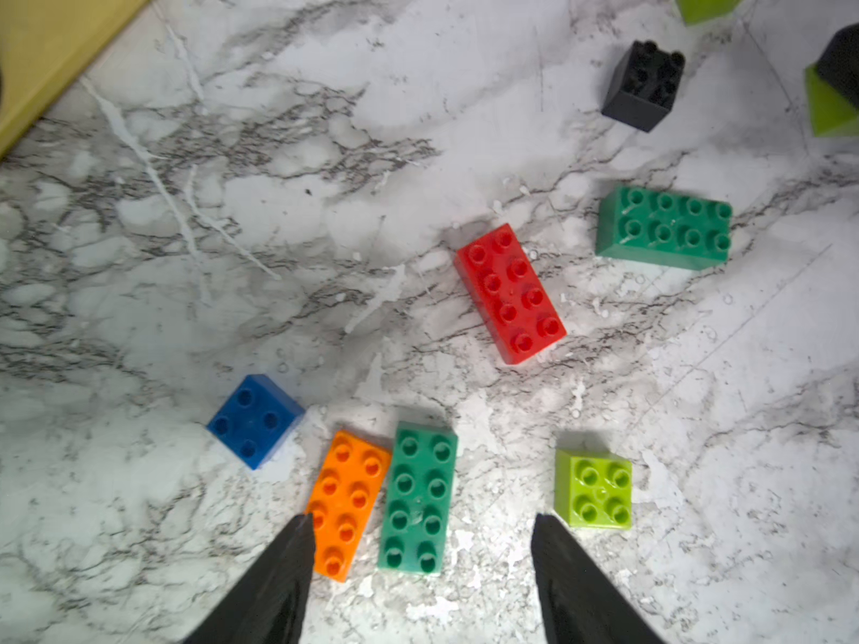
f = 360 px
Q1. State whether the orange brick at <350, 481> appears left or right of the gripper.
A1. left

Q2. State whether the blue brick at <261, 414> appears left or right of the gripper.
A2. left

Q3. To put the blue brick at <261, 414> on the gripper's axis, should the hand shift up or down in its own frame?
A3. down

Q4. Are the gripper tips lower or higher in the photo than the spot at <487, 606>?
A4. higher

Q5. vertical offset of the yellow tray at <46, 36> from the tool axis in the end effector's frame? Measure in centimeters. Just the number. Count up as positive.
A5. 13.1

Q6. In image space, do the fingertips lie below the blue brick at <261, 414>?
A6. yes

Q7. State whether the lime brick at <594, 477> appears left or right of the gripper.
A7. right

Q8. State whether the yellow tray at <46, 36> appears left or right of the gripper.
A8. left

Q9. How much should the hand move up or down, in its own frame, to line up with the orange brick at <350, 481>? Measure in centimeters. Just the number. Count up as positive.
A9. -5.7

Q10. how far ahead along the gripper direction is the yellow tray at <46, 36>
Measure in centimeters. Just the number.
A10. 17.5

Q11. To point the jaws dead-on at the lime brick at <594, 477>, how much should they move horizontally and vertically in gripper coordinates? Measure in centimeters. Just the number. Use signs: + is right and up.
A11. 8.6, -5.2

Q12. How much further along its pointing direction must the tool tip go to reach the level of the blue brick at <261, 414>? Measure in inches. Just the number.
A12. 2.8

